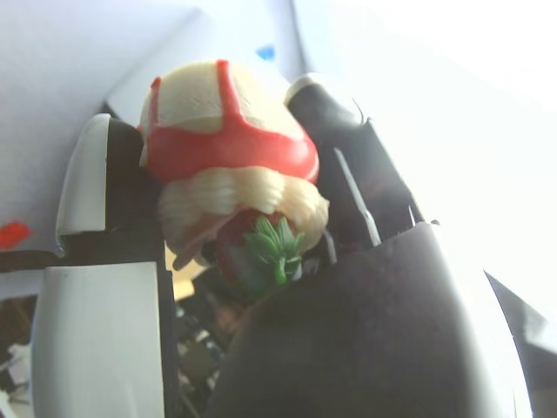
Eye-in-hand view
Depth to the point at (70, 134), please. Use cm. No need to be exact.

30

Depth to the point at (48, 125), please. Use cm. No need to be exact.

28

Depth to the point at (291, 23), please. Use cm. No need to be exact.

41

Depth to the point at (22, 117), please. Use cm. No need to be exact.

25

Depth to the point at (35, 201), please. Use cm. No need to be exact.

33

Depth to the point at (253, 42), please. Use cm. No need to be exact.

38

